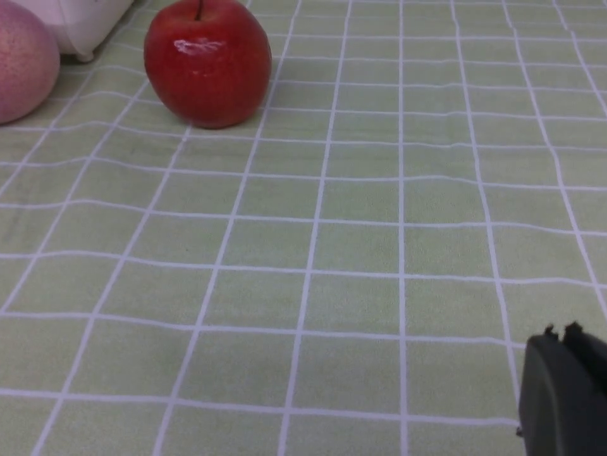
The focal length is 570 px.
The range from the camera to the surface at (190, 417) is 23.6 cm.
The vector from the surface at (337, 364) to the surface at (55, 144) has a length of 25.2 cm.
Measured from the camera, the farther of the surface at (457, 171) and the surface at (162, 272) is the surface at (457, 171).
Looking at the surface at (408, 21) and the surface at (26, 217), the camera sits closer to the surface at (26, 217).
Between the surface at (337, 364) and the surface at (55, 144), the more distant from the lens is the surface at (55, 144).
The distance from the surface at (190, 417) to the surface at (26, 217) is 17.0 cm.
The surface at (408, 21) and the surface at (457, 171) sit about 22.1 cm from each other.
